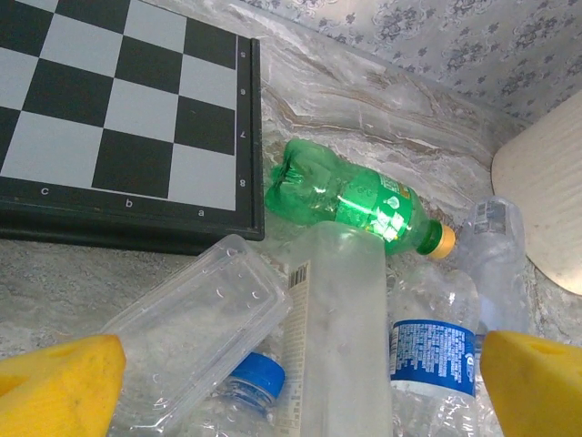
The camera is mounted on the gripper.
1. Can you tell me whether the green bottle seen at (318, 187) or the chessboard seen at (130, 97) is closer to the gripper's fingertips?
the green bottle
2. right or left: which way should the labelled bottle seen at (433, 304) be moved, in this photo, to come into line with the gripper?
left
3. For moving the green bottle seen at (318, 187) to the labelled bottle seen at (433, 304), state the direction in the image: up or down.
down
